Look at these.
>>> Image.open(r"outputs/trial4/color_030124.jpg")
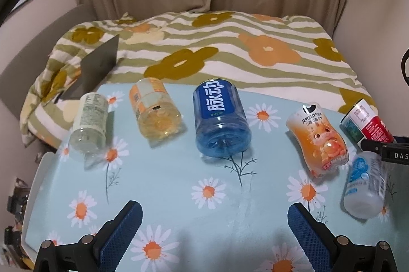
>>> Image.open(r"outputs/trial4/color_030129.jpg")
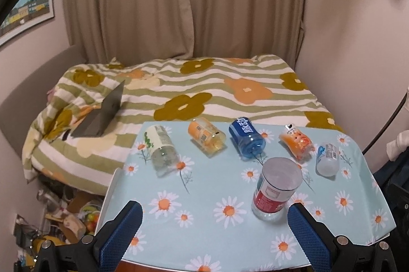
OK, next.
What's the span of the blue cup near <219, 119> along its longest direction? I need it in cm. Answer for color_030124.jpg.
10.3

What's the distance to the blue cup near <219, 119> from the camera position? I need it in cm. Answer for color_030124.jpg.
18.1

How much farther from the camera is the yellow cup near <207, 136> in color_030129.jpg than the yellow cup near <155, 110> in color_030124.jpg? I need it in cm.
19.4

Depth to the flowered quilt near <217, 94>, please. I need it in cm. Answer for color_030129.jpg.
87.4

